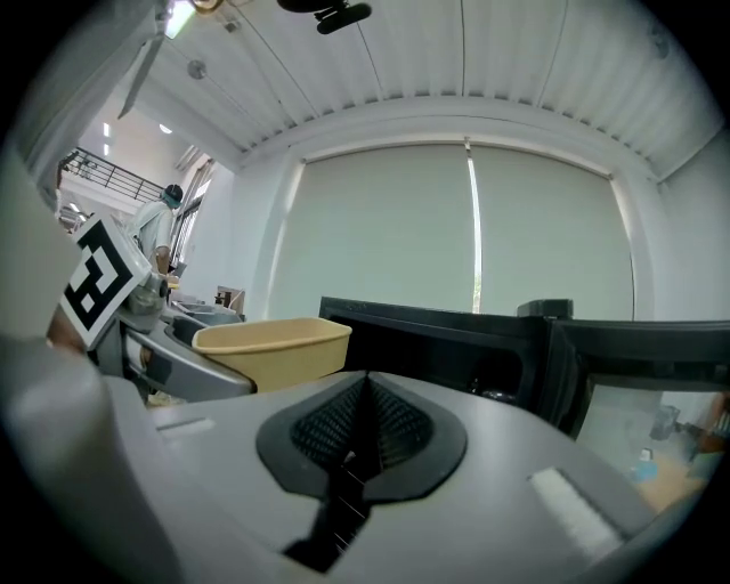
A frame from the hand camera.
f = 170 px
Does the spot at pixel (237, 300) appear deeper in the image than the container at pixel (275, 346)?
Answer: Yes.
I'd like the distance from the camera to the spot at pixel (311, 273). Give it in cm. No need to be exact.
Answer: Approx. 145 centimetres.
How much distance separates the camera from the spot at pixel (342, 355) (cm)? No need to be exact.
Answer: Approx. 19 centimetres.
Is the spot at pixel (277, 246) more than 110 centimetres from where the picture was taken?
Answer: Yes.
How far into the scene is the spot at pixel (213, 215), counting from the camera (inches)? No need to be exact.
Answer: Approx. 77 inches.
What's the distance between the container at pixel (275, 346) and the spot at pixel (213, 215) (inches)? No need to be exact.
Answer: Approx. 121 inches.
